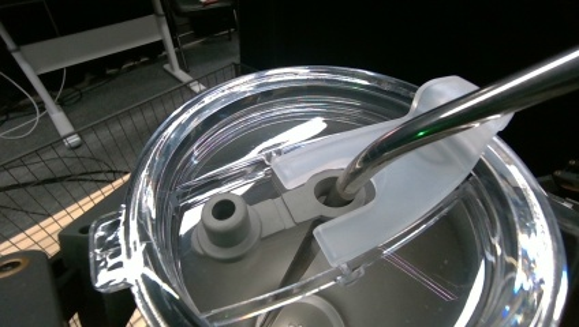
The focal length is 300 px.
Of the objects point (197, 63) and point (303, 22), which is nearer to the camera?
point (303, 22)

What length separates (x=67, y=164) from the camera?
1.410 meters

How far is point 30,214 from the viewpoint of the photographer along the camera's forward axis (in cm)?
116.0

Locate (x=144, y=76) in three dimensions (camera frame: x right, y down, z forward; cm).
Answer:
(-98.6, -59.0, 199.9)

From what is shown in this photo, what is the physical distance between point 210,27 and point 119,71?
784 mm

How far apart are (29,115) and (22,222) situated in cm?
83.8

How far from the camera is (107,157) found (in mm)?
1454

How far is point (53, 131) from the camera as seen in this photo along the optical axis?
1.564m

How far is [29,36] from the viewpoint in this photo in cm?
155.6

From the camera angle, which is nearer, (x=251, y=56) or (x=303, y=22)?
(x=303, y=22)

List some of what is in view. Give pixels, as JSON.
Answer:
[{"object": "lid", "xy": [342, 205]}, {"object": "frosted white slider", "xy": [411, 169]}, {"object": "metal straw", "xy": [443, 112]}]

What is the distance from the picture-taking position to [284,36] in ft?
4.032

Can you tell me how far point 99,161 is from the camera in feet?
4.664

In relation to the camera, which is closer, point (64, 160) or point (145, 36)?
point (64, 160)

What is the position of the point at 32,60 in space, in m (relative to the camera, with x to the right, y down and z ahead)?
(-1.341, -0.539, 1.533)

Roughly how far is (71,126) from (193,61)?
2.926 feet

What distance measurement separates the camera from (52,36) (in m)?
1.617

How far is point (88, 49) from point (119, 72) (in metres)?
0.372
